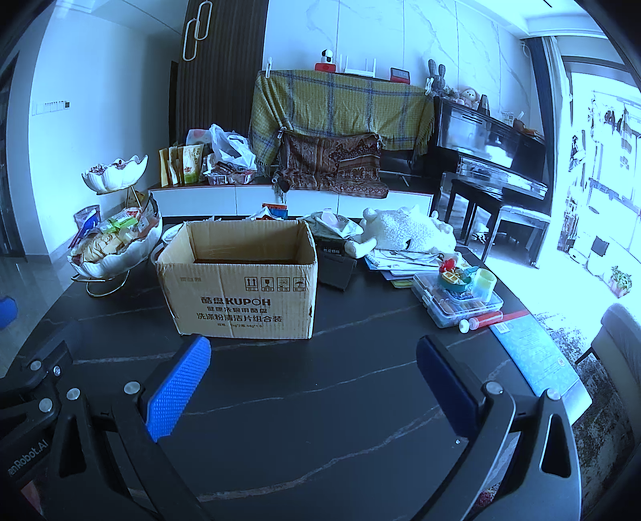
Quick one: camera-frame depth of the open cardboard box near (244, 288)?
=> ~333 millimeters.
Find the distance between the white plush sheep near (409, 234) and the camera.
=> ~596 millimeters.
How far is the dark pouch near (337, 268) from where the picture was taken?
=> ~550 millimeters.
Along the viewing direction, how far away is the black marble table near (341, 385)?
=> ~329 millimeters.
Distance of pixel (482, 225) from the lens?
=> ~1846 millimeters.
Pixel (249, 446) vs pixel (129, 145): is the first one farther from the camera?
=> No.
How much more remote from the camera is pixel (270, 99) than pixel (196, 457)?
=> ~1146 millimeters.
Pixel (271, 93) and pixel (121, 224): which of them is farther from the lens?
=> Pixel (271, 93).
